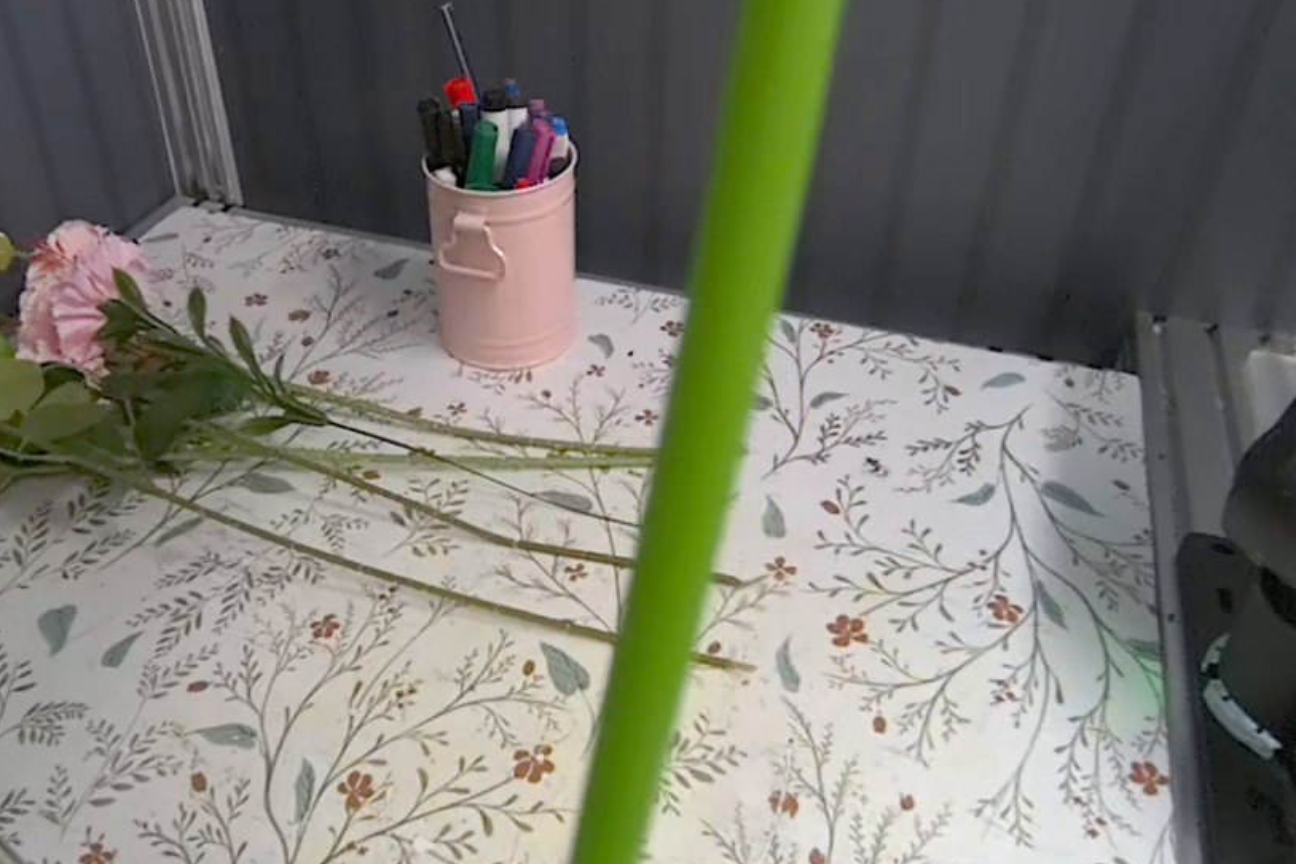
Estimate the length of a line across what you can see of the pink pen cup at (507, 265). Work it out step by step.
Real size ≈ 10.8 cm
Opposite edges: (502, 192), (515, 369)
Apparent size = √((515 - 502)² + (369 - 192)²) = 177 px
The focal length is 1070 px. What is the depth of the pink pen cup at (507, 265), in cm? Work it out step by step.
Depth = focal length × real size / apparent size = 1070 × 10.8 / 177 = 65.3 cm
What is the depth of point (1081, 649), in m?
0.495
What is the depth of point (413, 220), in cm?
87.9
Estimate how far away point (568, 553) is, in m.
0.556
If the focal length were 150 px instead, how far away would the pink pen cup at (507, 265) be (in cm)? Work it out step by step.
Depth = focal length × real size / apparent size = 150 × 10.8 / 177 = 9.2 cm
